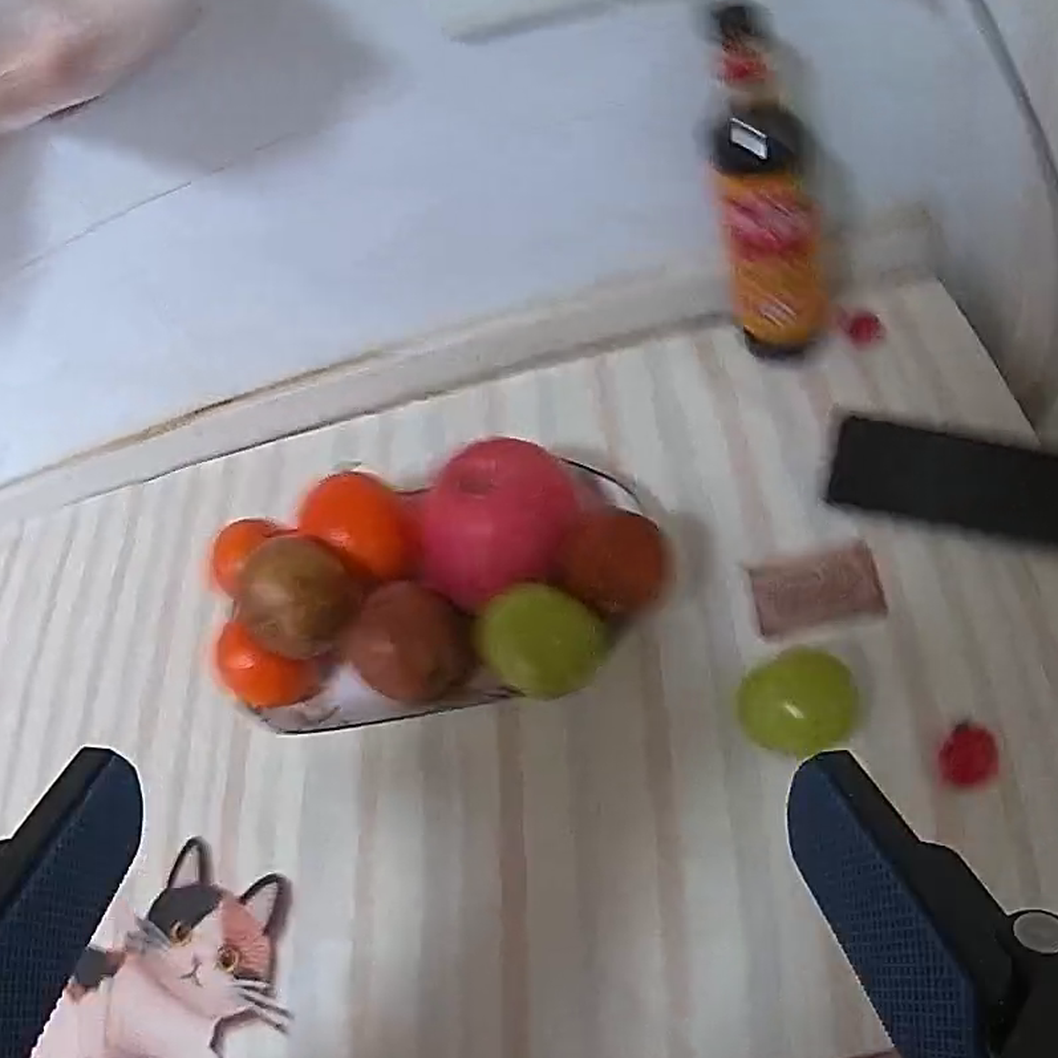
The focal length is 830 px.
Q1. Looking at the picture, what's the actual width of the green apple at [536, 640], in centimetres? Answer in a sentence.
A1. The green apple at [536, 640] is roughly 6.1 centimetres across.

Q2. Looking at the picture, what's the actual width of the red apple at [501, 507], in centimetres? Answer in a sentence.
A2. The red apple at [501, 507] is roughly 7.9 centimetres across.

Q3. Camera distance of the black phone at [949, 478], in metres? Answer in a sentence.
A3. Along the camera's viewing axis, the black phone at [949, 478] is 0.423 metres out.

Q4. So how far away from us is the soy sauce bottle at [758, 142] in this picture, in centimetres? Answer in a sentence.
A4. In camera coordinates, the soy sauce bottle at [758, 142] has a depth of 39.7 centimetres.

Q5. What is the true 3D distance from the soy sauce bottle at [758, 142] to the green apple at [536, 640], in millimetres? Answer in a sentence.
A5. The vector from the soy sauce bottle at [758, 142] to the green apple at [536, 640] has a length of 291 millimetres.

